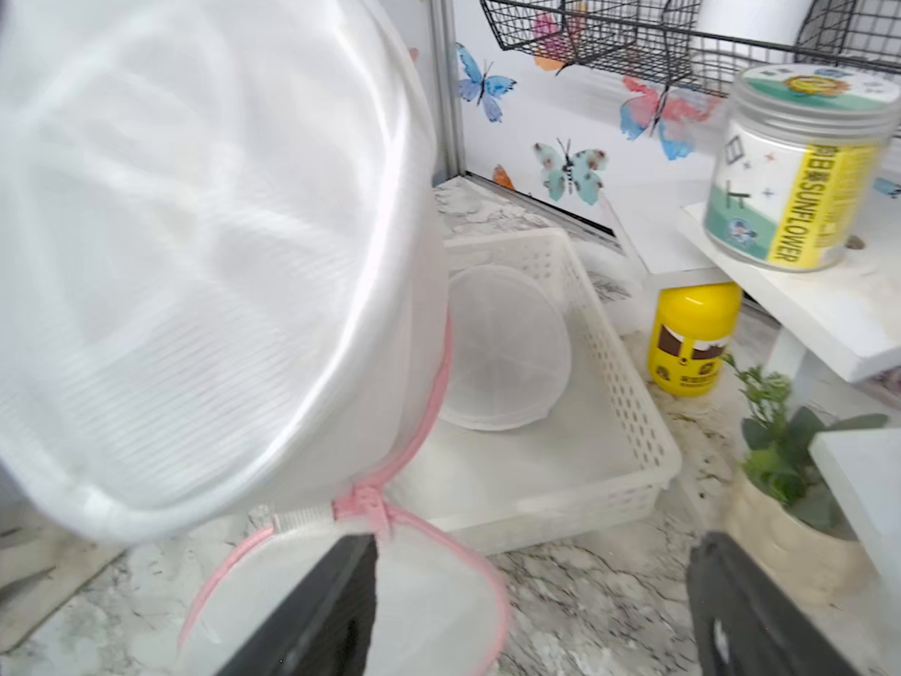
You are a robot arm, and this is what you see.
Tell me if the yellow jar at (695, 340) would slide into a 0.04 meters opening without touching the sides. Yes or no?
No

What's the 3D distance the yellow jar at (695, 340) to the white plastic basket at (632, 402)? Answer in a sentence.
The segment joining the yellow jar at (695, 340) and the white plastic basket at (632, 402) has a length of 0.08 meters.

